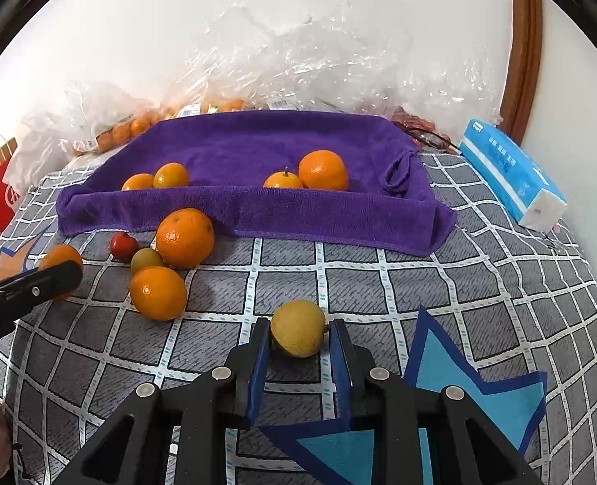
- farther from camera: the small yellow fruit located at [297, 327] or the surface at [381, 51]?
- the surface at [381, 51]
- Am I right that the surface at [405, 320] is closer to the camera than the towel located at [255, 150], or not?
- yes
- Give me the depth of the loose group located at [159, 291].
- about 117 mm
